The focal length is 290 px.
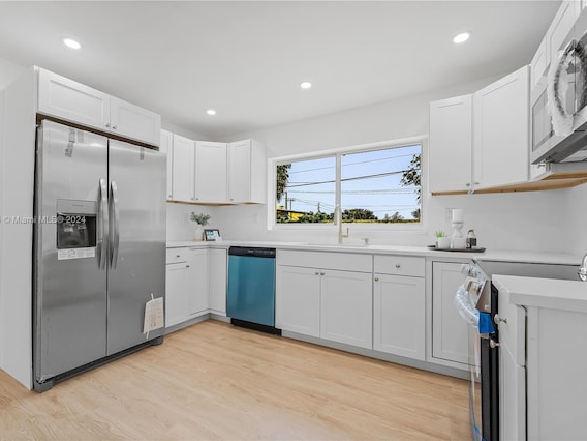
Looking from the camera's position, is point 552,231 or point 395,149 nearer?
point 552,231

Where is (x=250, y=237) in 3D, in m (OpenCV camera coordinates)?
(-0.61, 0.24, 4.11)

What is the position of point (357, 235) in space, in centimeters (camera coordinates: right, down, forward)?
(72, 17, 336)

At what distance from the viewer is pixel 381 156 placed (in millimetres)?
3399

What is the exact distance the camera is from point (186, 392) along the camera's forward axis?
2002 millimetres

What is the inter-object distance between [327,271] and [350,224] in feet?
2.89

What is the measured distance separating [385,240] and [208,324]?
2275 millimetres

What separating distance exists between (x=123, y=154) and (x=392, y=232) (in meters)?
2.69

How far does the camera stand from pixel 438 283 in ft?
7.66

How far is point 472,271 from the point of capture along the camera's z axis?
1.52 m

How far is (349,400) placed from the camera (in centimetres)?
197

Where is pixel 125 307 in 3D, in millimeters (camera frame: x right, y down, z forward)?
(-1450, 752, 2463)

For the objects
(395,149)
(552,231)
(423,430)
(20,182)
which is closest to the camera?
(423,430)

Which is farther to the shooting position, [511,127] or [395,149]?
[395,149]

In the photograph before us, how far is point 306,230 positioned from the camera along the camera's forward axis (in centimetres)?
375

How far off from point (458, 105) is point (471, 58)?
0.36m

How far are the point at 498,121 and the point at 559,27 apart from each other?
0.76m

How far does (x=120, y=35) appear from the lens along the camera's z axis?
6.83ft

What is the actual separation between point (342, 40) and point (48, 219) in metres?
2.48

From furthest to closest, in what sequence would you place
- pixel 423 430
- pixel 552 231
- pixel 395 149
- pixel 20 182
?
pixel 395 149, pixel 552 231, pixel 20 182, pixel 423 430

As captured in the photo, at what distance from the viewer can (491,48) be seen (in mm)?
2298

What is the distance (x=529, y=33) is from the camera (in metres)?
2.14

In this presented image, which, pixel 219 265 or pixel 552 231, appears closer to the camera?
pixel 552 231
